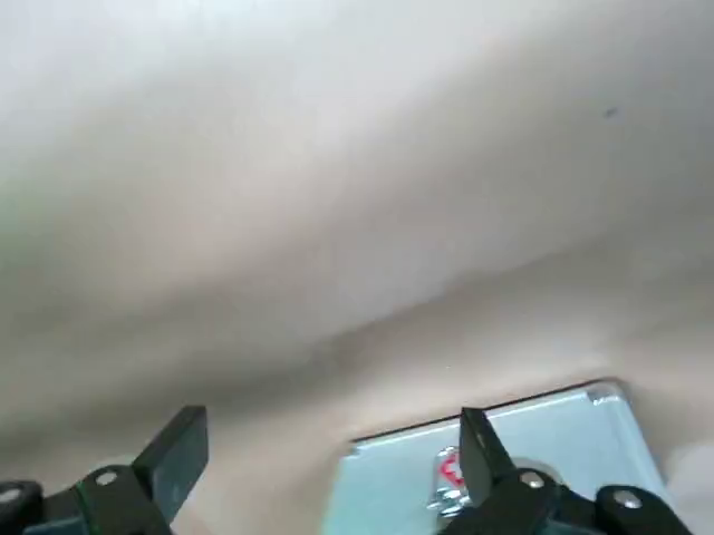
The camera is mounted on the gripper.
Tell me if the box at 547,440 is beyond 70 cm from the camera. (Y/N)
N
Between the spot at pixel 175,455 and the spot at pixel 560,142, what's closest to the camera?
the spot at pixel 175,455
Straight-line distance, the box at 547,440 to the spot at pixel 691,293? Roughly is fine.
approximately 14 cm
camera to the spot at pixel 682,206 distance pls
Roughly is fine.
approximately 26 cm
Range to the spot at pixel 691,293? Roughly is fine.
approximately 28 cm
